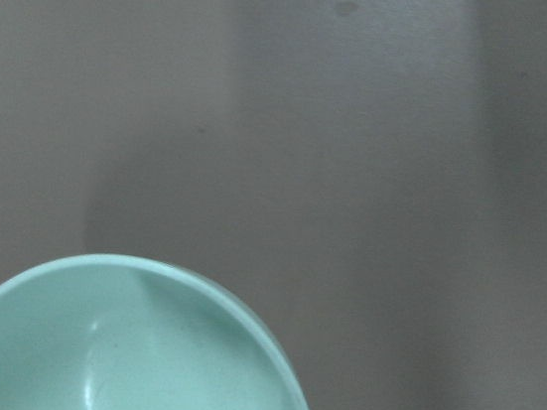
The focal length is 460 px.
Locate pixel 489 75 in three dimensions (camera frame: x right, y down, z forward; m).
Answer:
(0.119, -0.071, 0.252)

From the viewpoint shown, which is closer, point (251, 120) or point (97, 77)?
point (251, 120)

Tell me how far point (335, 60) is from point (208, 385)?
0.19m

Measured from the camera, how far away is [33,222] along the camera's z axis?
1.007ft

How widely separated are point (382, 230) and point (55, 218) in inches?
8.32

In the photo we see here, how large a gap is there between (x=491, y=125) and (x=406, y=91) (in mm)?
49

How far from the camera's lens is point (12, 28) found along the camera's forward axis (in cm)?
31.4

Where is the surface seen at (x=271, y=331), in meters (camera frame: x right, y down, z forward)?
(-0.001, 0.075, 0.272)

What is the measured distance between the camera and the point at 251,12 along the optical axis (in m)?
0.28

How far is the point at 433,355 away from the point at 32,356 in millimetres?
201

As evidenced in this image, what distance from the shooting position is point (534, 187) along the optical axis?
246 mm

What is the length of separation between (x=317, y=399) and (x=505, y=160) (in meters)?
0.17

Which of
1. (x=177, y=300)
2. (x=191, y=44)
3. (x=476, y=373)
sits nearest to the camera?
(x=177, y=300)

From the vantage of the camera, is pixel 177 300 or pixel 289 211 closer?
pixel 177 300

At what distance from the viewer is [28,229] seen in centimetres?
30.8

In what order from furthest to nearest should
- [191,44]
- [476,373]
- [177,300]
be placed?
[191,44] > [476,373] > [177,300]

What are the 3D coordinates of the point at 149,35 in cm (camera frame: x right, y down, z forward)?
(-8.0, -10.9, 29.4)

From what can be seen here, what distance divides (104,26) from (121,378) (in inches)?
8.75

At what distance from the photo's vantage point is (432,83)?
25.8 cm

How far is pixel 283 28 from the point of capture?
0.28 m

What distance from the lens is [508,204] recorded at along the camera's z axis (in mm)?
248

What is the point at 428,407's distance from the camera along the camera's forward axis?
25.3cm

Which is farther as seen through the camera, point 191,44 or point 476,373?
point 191,44
